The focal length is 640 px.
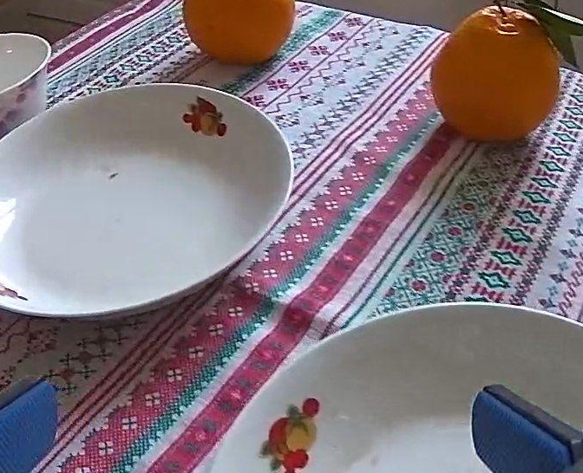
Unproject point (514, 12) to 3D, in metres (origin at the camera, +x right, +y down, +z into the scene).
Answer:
(0.132, -0.131, 0.349)

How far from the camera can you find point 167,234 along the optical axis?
336 mm

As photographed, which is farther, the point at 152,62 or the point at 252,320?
the point at 152,62

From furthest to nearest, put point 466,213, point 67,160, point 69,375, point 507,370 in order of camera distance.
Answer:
point 67,160 → point 466,213 → point 69,375 → point 507,370

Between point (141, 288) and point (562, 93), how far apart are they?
1.044 ft

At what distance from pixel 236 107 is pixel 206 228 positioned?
7.5cm

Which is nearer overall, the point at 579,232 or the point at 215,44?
the point at 579,232

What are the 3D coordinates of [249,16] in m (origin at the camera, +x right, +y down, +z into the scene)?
(-0.028, -0.153, 0.431)

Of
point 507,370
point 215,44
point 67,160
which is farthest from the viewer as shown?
point 215,44

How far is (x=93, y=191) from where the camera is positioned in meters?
0.360

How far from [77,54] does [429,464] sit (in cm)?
42.8

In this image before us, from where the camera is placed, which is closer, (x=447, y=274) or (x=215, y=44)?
(x=447, y=274)

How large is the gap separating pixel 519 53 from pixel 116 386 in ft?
0.899

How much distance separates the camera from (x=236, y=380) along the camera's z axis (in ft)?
0.877

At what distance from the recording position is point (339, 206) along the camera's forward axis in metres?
0.348

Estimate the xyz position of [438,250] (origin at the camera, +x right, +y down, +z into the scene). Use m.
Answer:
(0.074, 0.007, 0.320)

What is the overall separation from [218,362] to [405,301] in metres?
0.090

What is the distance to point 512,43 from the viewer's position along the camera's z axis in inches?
13.34

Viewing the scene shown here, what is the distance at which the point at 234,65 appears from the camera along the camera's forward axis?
470mm

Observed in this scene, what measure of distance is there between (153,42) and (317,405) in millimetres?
376

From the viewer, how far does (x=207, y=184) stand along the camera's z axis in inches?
14.19

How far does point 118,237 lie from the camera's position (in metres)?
0.334

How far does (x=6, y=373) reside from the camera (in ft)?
0.889
